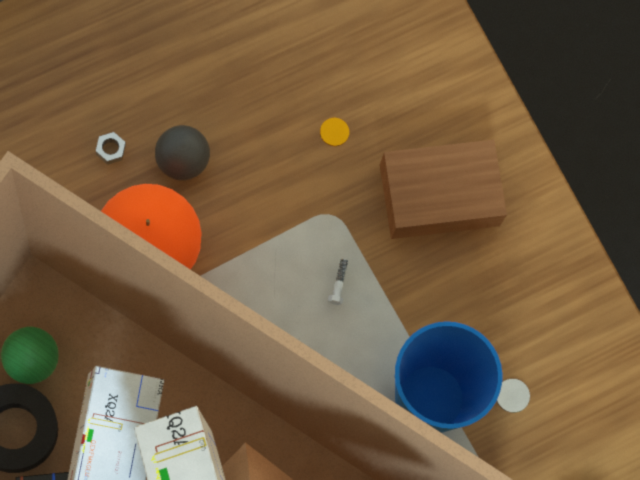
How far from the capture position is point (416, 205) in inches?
57.48

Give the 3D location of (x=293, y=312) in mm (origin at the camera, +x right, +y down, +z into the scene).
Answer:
(-19, 52, 1464)

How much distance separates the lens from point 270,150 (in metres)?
1.494

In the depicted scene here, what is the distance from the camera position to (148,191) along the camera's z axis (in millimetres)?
1416

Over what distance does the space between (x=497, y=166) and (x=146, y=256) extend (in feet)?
1.099

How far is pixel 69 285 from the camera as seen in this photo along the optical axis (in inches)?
57.21

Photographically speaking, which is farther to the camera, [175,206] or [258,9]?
[258,9]

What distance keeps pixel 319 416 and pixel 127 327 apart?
0.174 metres

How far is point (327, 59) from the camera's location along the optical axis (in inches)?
59.68

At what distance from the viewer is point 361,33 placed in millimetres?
1523

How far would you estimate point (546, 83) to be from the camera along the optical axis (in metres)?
2.255

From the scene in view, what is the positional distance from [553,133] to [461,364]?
850 millimetres

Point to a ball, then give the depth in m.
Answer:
(29, 355), 1.398 m

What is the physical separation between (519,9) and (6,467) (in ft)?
3.487

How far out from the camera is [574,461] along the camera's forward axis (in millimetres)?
1454

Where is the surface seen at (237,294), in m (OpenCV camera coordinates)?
(-0.059, 0.039, 1.464)

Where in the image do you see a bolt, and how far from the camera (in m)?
(338,284), 1.464 m
